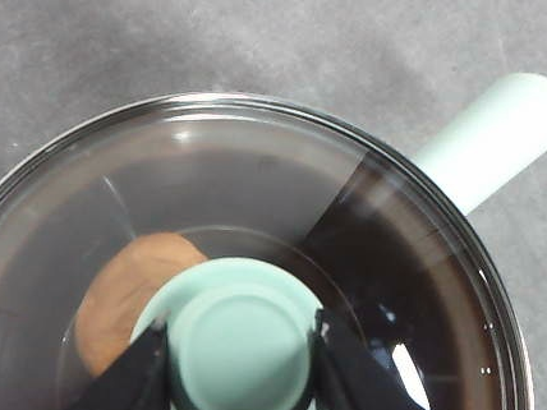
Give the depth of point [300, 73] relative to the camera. It's 13.5 inches away.
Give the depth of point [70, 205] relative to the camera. It's 6.2 inches away.
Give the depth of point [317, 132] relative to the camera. It's 6.7 inches away.
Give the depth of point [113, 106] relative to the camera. It's 12.8 inches away.
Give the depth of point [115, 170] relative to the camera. It's 6.3 inches away.
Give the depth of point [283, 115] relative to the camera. It's 6.7 inches away.
